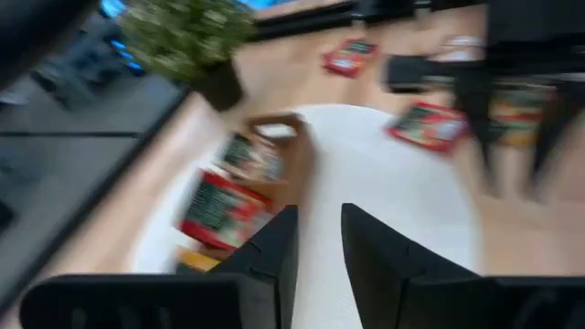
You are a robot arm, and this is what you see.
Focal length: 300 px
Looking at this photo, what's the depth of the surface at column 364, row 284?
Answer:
3.2 in
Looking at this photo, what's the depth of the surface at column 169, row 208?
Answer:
15.6 in
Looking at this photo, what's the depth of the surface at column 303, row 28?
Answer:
23.8 in
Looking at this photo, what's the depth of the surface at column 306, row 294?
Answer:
10.2 in
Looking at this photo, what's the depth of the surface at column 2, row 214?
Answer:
85.3 in
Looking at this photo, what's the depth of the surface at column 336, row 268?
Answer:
10.5 in
